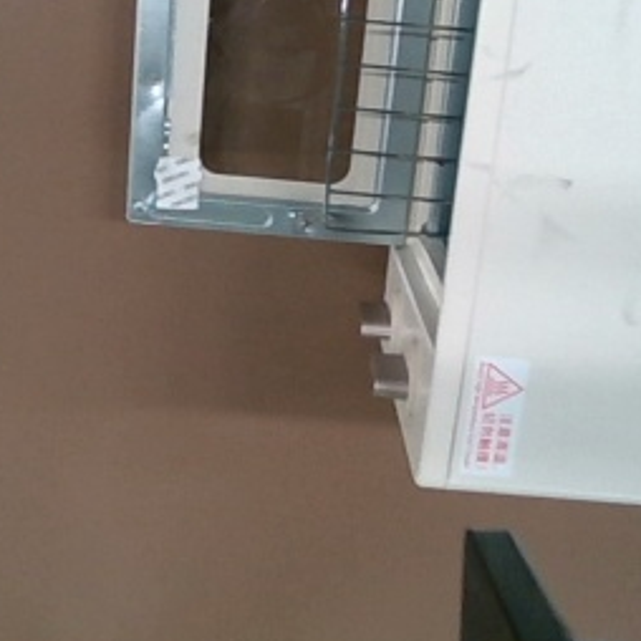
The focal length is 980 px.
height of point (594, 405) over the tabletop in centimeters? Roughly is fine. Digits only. 21
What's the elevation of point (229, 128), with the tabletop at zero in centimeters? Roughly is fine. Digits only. 0
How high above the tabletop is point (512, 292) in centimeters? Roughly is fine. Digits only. 21
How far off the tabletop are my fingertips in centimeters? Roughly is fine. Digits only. 45
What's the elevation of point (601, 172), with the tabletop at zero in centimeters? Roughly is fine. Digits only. 21
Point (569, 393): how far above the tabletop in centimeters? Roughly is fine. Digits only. 21
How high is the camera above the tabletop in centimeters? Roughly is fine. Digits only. 58
